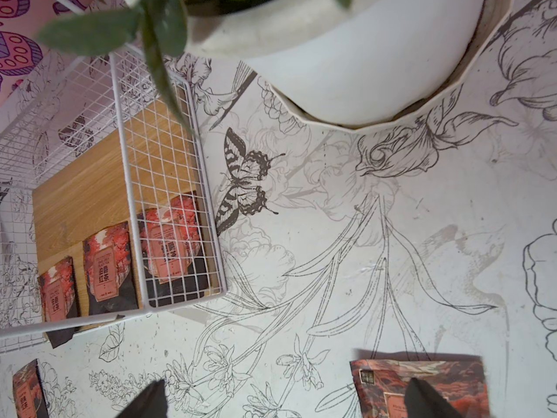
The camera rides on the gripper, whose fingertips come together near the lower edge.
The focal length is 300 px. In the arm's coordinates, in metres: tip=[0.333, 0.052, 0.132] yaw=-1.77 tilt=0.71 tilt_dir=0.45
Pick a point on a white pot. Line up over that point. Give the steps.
White pot: pixel (355, 63)
Spot straight below the gripper: (369, 325)
Offset right in the image ≈ 0.016 m, after correcting for the viewing angle (in raw pixels, the point is left of the landing spot)
Offset up in the image ≈ 0.118 m
Image right, in the arm's axes = (cos(yaw), sin(yaw)) = (cos(-1.77), sin(-1.77)) = (-0.198, -0.980)
Image up, in the arm's axes = (-sin(yaw), cos(yaw)) = (0.980, -0.198)
Move = offset right · image right + offset up · image up = 0.016 · (-0.198, -0.980) + 0.118 · (0.980, -0.198) = (0.112, -0.039) m
Target = tip + move = (0.333, 0.052) + (0.112, -0.039) = (0.445, 0.013) m
Distance to move = √(0.112² + (-0.039)²) = 0.119 m
Already lined up (within 0.02 m)? 0.119 ≥ 0.02, so no
